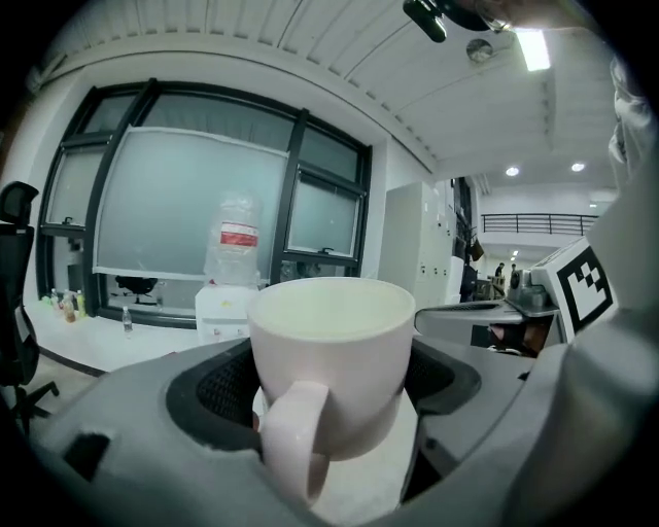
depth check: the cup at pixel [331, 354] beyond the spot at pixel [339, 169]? no
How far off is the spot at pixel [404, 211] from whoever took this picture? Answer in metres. approximately 1.289 metres
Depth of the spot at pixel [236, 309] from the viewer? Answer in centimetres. approximately 61.4 centimetres
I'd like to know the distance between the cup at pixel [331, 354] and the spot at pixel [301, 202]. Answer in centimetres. approximately 147.8 centimetres
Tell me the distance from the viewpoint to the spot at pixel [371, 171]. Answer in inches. approximately 65.2 inches
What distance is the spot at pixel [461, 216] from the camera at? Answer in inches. approximately 144.7 inches
